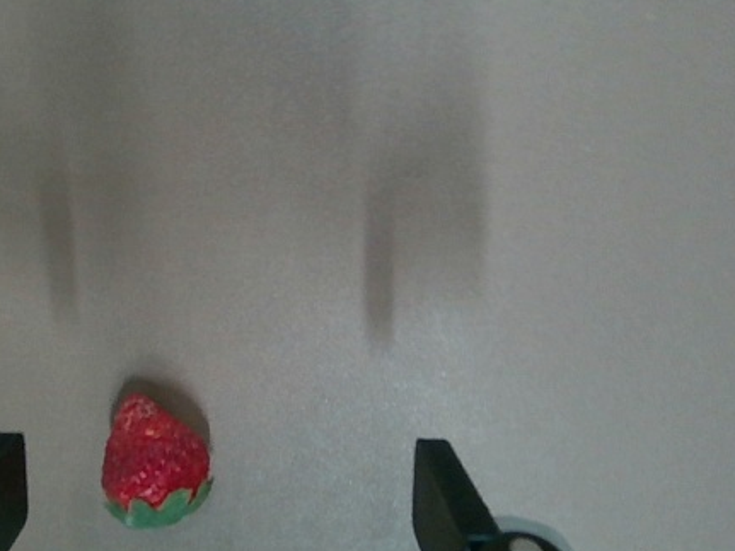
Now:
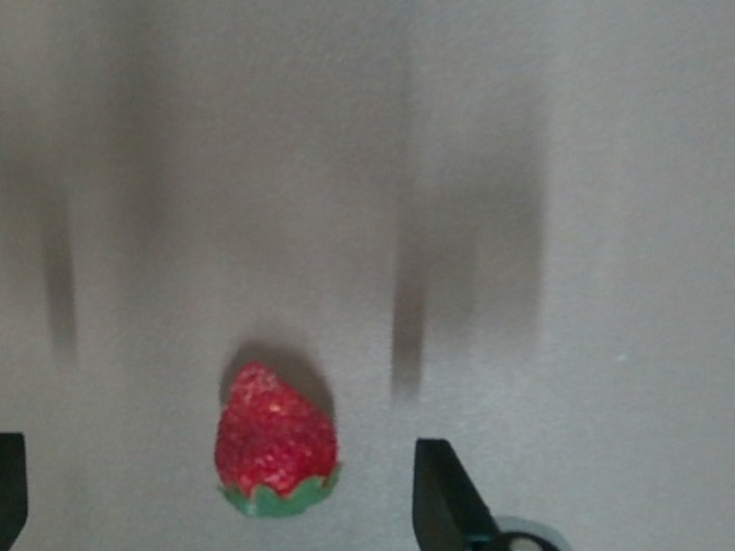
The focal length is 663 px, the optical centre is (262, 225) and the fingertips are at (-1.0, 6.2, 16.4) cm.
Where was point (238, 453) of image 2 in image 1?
[118, 473]
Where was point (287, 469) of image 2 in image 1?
[158, 484]
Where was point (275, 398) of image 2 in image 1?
[151, 423]
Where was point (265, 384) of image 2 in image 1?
[143, 412]
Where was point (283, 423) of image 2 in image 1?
[156, 445]
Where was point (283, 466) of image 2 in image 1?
[155, 482]
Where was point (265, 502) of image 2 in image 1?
[140, 514]
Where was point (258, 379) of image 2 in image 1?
[137, 408]
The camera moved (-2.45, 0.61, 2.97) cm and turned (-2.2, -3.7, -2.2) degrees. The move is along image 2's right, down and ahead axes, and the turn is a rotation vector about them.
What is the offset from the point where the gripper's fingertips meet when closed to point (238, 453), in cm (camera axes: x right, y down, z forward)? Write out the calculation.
Same point in image 1: (118, 473)
Lens distortion: small
Without the rotation = (118, 473) rotated by (2.2, 3.7, 2.2) degrees = (155, 437)
Parallax in x = 155 − 238 = -83 px
Pixels from centre = 155 − 262 = -107 px
Depth = (focal length × move right − pixels from centre × move ahead) / parallax = (663 × (-2.45) − (-107) × 2.97) / (-83) = (-1624.35 − (-317.79)) / (-83) = -1306.56 / (-83) = 15.7 cm
Right of the camera = (x − centre x) × depth / focal length = (238 − 262) × 15.7 / 663 = -0.6 cm
Down from the camera = (y − centre y) × depth / focal length = (453 − 225) × 15.7 / 663 = 5.4 cm
Offset = (right, down, depth) − fingertips = (-0.6, 5.4, 15.7) − (-1.0, 6.2, 16.4) = (0.4, -0.8, -0.7) cm
If I closed now, would that point be between the fingertips? yes
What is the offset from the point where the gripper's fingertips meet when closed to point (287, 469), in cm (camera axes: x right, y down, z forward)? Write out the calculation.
Same point in image 1: (158, 484)
Lens distortion: small
Without the rotation = (158, 484) rotated by (2.2, 3.7, 2.2) degrees = (193, 450)
Parallax in x = 193 − 287 = -94 px
Pixels from centre = 193 − 262 = -69 px
Depth = (focal length × move right − pixels from centre × move ahead) / parallax = (663 × (-2.45) − (-69) × 2.97) / (-94) = (-1624.35 − (-204.93)) / (-94) = -1419.42 / (-94) = 15.1 cm
Right of the camera = (x − centre x) × depth / focal length = (287 − 262) × 15.1 / 663 = 0.6 cm
Down from the camera = (y − centre y) × depth / focal length = (469 − 225) × 15.1 / 663 = 5.6 cm
Offset = (right, down, depth) − fingertips = (0.6, 5.6, 15.1) − (-1.0, 6.2, 16.4) = (1.6, -0.6, -1.3) cm
If I closed now, would that point be between the fingertips? yes
